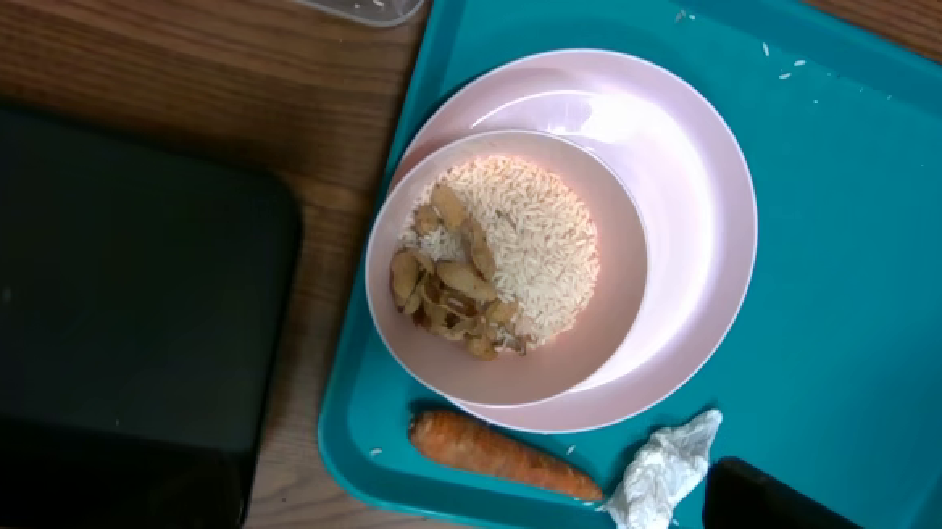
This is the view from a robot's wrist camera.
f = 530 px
Which side of the gripper, from the camera's view, would an incorrect description put the tissue on, left or right?
=> left
From this camera angle, which side of the tissue should you avoid searching to find the carrot: right or left?
=> right
